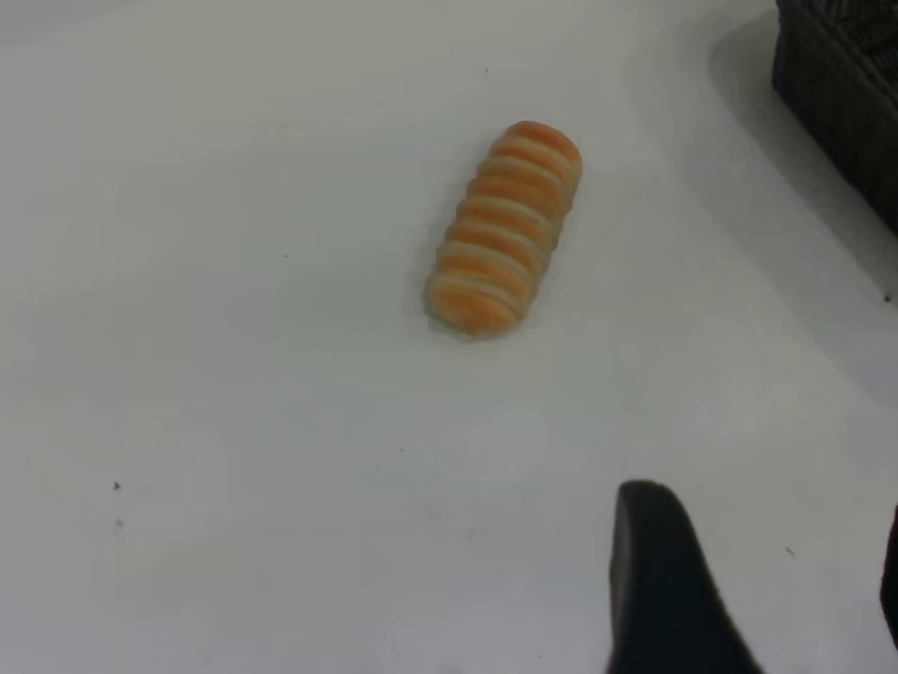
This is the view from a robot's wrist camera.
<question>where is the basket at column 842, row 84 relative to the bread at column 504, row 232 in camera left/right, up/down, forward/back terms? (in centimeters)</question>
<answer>20.8 right / 9.3 up / 2.7 forward</answer>
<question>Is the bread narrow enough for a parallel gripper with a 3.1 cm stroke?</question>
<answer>no</answer>
